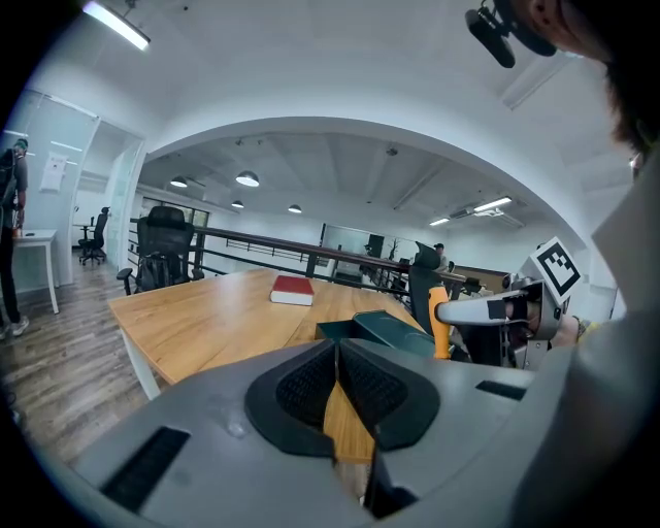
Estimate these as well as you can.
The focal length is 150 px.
**Question:** Find the distance between the surface at (x=330, y=209) and the camera.
**Answer:** roughly 580 centimeters

**Question:** Find the distance between the surface at (x=260, y=149) and the camera.
**Answer:** roughly 326 centimeters

**Question:** Find the distance between the surface at (x=348, y=256) and the camera.
**Answer:** roughly 118 centimeters

**Question:** Find the distance between the surface at (x=347, y=215) and the camera.
**Answer:** roughly 579 centimeters

**Question:** Find the distance between the surface at (x=221, y=159) and the camera.
**Answer:** roughly 340 centimeters

**Question:** Find the distance between the surface at (x=276, y=259) and the camera.
**Answer:** roughly 614 centimeters

**Question:** From this vantage point, how far off is the surface at (x=317, y=165)?
**Answer:** roughly 403 centimeters

